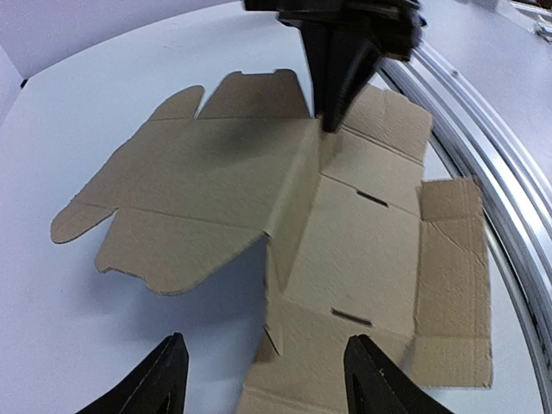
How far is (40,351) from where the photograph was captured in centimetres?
20.3

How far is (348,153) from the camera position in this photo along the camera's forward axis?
0.833 feet

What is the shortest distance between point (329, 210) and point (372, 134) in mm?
98

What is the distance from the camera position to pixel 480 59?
345mm

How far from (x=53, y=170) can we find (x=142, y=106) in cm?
15.4

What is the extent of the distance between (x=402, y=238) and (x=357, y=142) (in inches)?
3.87

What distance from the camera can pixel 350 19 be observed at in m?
0.158

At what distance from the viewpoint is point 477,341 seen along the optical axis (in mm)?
143

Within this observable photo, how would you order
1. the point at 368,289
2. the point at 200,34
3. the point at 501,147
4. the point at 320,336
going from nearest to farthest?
the point at 320,336 < the point at 368,289 < the point at 501,147 < the point at 200,34

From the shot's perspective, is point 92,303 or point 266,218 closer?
point 266,218

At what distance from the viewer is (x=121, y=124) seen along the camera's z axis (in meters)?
0.352

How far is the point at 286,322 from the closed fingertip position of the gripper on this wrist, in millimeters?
86

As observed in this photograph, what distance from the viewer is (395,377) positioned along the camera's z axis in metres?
0.064

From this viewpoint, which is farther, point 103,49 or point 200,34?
point 103,49

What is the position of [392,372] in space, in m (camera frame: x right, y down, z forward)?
(0.035, 0.047, 0.067)

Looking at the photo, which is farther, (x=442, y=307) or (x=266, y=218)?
(x=442, y=307)

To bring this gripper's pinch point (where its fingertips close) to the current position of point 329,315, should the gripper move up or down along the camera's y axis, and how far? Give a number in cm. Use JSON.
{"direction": "down", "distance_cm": 2.1}

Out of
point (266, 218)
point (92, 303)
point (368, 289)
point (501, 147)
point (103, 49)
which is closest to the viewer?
point (266, 218)

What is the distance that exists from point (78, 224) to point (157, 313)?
0.101 meters

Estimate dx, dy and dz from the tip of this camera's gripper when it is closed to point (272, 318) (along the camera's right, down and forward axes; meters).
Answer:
(0.003, 0.018, 0.076)

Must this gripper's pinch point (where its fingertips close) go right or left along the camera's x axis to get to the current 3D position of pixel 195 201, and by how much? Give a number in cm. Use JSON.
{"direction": "left", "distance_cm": 4.0}

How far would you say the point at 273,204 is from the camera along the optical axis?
15.2cm

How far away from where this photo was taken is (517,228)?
0.206 metres

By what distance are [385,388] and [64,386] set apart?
0.901 ft

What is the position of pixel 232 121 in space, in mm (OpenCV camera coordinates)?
(-25, -58, 206)

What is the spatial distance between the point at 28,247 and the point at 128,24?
0.562 meters

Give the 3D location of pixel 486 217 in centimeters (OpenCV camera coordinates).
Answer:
(22.7, 1.6, 24.6)
